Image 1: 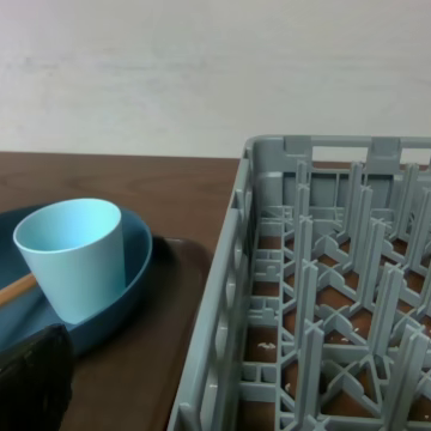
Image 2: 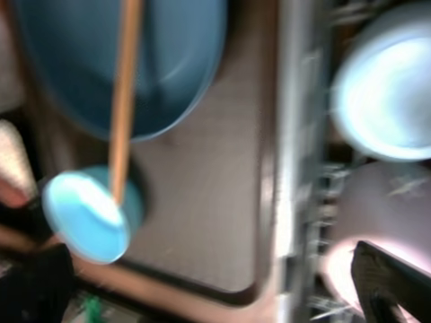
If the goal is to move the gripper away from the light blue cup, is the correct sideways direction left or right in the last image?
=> Right
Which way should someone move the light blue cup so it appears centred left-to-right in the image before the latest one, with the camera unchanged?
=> Right
